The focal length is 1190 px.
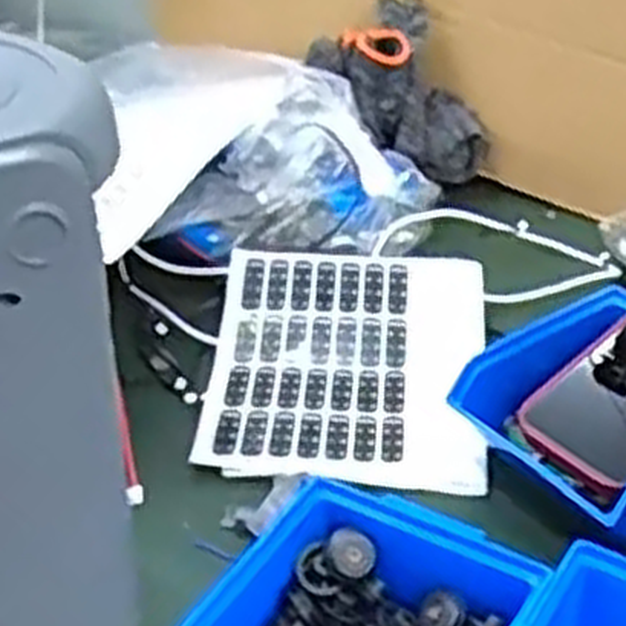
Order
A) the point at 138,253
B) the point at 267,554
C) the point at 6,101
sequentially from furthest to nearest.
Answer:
1. the point at 138,253
2. the point at 267,554
3. the point at 6,101

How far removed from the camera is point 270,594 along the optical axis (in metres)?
0.507

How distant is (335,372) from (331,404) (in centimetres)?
3.3

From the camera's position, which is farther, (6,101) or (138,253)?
(138,253)

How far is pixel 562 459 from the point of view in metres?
0.593

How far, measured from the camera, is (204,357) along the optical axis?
72.8cm

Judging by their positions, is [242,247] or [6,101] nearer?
[6,101]

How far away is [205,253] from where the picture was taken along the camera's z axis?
0.774 metres

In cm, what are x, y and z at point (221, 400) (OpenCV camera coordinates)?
(-5.3, 5.0, 68.4)

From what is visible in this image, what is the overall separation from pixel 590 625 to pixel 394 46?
0.441 m

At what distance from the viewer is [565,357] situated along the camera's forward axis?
0.641m

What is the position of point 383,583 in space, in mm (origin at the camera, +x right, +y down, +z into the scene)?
(32, 122, 530)

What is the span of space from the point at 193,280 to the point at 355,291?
10.5 cm

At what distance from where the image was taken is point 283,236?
79.8 centimetres

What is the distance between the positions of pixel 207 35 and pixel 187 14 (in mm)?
25

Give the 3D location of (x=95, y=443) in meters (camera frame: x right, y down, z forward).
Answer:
(-0.059, 0.036, 0.325)

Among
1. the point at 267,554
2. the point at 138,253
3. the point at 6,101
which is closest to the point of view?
the point at 6,101

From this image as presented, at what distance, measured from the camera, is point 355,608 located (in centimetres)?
52.1

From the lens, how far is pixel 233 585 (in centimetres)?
48.5

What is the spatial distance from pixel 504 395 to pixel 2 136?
40.9 centimetres

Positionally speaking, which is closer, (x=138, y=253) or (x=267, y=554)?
(x=267, y=554)

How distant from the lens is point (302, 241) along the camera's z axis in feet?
2.638

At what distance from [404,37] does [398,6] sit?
0.155 feet
